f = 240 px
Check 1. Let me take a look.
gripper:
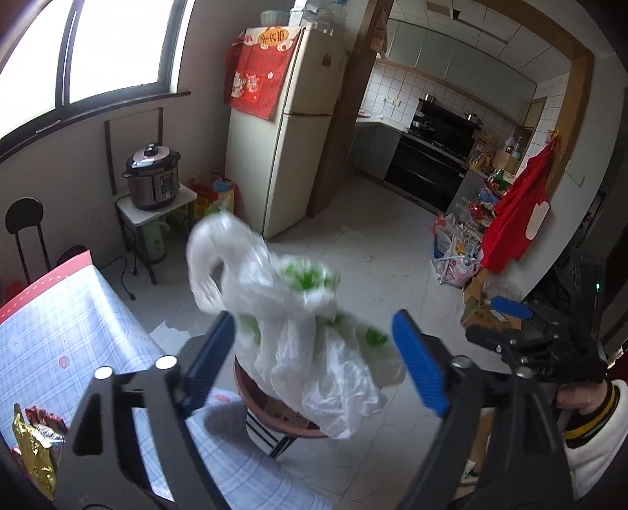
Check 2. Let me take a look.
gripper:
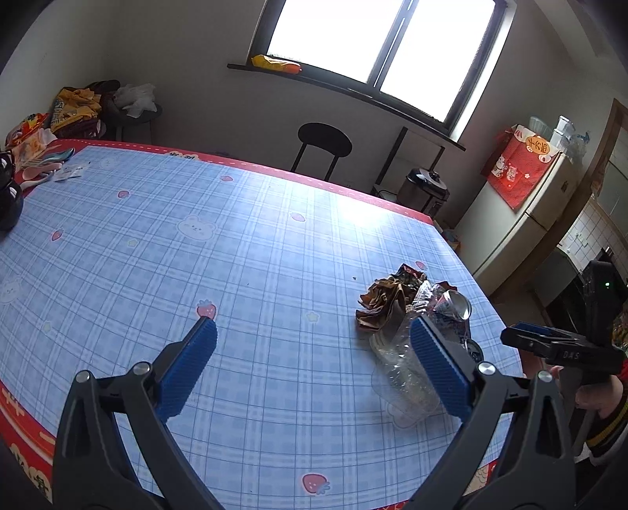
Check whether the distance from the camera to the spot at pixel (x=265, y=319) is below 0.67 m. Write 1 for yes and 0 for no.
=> 1
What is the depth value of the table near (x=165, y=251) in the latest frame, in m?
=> 0.30 m
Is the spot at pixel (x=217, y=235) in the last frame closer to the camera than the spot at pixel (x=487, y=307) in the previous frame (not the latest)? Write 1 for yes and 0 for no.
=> 1
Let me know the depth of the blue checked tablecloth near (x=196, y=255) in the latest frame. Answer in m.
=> 0.32 m
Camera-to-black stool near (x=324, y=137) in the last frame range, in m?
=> 0.96 m
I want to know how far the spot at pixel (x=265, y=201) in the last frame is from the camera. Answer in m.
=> 0.46 m
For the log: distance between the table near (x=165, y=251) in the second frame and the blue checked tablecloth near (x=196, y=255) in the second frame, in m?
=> 0.05 m
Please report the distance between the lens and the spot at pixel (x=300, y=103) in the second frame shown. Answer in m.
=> 1.10 m
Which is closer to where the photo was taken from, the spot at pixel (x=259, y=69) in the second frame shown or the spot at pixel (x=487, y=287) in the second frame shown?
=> The spot at pixel (x=259, y=69) in the second frame shown
